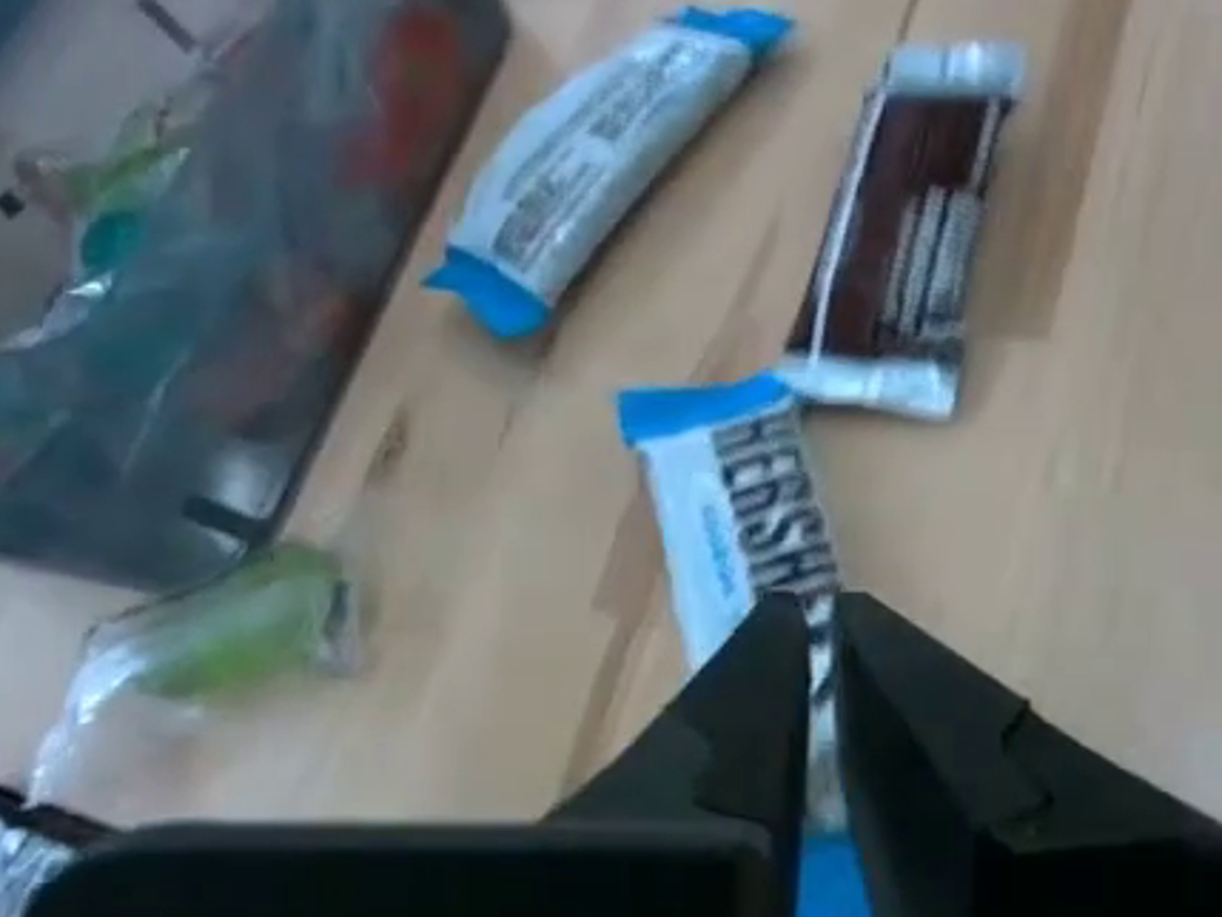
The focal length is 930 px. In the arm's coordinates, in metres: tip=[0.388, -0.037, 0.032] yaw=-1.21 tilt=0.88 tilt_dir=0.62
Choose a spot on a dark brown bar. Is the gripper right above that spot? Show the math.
Dark brown bar: pixel (912, 263)
Spot straight below the gripper: (875, 706)
Gap right in the image ≈ 0.015 m
Gap up in the image ≈ 0.073 m
Image right, in the arm's axes = (cos(yaw), sin(yaw)) = (cos(-1.21), sin(-1.21)) = (0.353, -0.936)
Image up, in the arm's axes = (-sin(yaw), cos(yaw)) = (0.936, 0.353)
Move = gap right · image right + gap up · image up = 0.015 · (0.353, -0.936) + 0.073 · (0.936, 0.353) = (0.074, 0.012) m
Goal = tip + move = (0.388, -0.037) + (0.074, 0.012) = (0.462, -0.025) m
Length of the move = √(0.074² + 0.012²) = 0.075 m
Lined up (within 0.02 m)? 0.075 ≥ 0.02, so no
